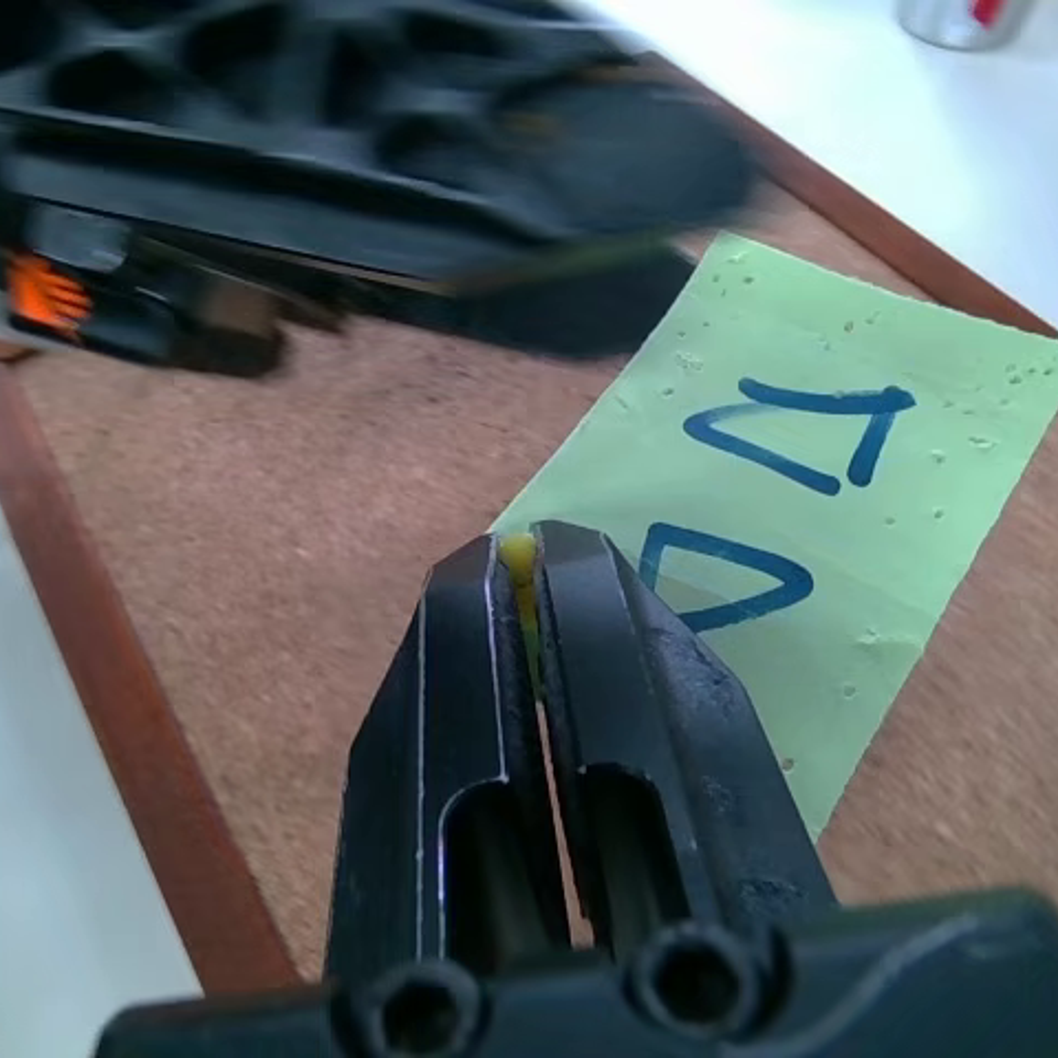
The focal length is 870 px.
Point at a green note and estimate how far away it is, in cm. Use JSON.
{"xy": [832, 463], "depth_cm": 11.4}
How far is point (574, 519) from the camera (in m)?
0.113
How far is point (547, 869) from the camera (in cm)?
6.4
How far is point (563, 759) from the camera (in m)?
0.066
